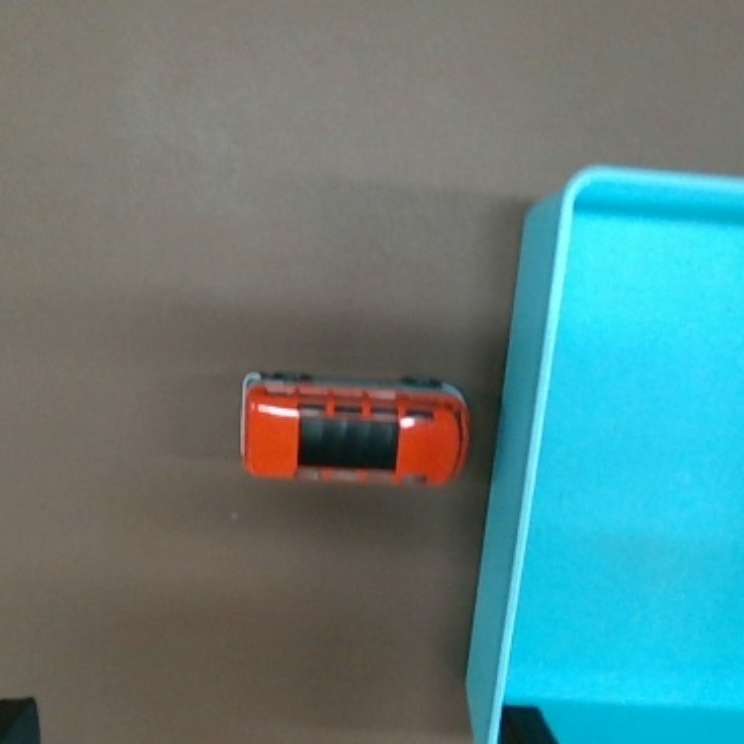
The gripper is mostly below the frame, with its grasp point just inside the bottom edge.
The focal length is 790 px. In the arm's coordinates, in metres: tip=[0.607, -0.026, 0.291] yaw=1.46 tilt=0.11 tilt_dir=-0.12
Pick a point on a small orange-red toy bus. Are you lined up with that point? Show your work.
Small orange-red toy bus: pixel (312, 427)
Going straight down, the gripper lands at: (302, 453)
Error right in the image ≈ 0.006 m
Error up in the image ≈ 0.014 m
Image right, in the arm's axes = (cos(yaw), sin(yaw)) = (cos(1.46), sin(1.46)) = (0.111, 0.994)
Image up, in the arm's axes = (-sin(yaw), cos(yaw)) = (-0.994, 0.111)
Move = error right * image right + error up * image up = 0.006 * (0.111, 0.994) + 0.014 * (-0.994, 0.111) = (-0.013, 0.008) m
New position = tip + move = (0.607, -0.026) + (-0.013, 0.008) = (0.594, -0.018) m
Distance to move = sqrt((-0.013)^2 + 0.008^2) = 0.015 m
Lined up (within 0.02 m)? 0.015 < 0.02, so yes
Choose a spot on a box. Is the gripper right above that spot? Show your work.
Box: pixel (724, 593)
Going straight down, the gripper lands at: (302, 453)
Error right in the image ≈ 0.254 m
Error up in the image ≈ -0.106 m
Image right, in the arm's axes = (cos(yaw), sin(yaw)) = (cos(1.46), sin(1.46)) = (0.111, 0.994)
Image up, in the arm's axes = (-sin(yaw), cos(yaw)) = (-0.994, 0.111)
Move = error right * image right + error up * image up = 0.254 * (0.111, 0.994) + (-0.106) * (-0.994, 0.111) = (0.134, 0.241) m
New position = tip + move = (0.607, -0.026) + (0.134, 0.241) = (0.741, 0.215) m
Distance to move = sqrt(0.134^2 + 0.241^2) = 0.276 m
Lined up (within 0.02 m)? 0.276 >= 0.02, so no
